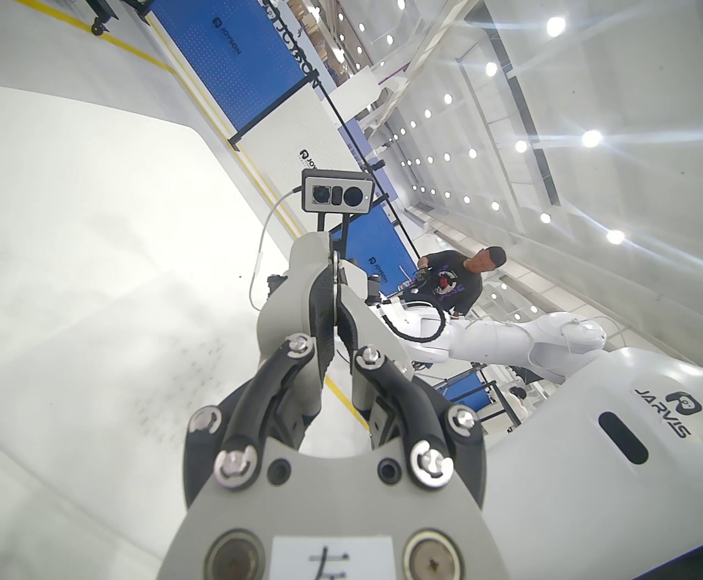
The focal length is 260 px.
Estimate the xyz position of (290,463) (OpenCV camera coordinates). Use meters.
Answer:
(-0.012, 0.041, 0.060)

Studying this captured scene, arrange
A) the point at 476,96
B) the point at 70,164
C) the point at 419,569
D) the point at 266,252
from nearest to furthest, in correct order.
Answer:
the point at 419,569
the point at 70,164
the point at 266,252
the point at 476,96

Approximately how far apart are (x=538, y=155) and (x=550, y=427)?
539.2cm

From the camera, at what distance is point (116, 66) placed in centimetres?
154.4

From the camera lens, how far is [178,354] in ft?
0.932

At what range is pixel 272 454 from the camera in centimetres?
6.3

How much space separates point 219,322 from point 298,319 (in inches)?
12.34

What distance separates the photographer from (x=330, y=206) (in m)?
0.240

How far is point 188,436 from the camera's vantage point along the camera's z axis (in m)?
0.069

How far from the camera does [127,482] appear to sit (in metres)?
0.186

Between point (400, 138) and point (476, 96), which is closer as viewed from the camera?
point (476, 96)

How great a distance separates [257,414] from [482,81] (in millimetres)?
5889

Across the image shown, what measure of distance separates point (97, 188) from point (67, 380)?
0.748 feet

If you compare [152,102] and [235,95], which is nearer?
[152,102]

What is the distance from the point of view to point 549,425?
37.1 centimetres

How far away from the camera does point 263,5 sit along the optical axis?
2.246 meters

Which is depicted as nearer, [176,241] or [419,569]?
[419,569]

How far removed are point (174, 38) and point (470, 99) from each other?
461.6cm

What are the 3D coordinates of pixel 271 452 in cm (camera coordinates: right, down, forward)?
(-1.7, 4.0, 6.3)

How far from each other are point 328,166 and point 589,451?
3.073 meters

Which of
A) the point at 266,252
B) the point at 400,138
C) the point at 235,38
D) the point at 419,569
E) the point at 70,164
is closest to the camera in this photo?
the point at 419,569

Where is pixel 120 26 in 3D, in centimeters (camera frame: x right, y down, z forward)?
(-173.4, -205.9, 178.5)

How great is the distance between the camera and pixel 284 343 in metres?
0.090
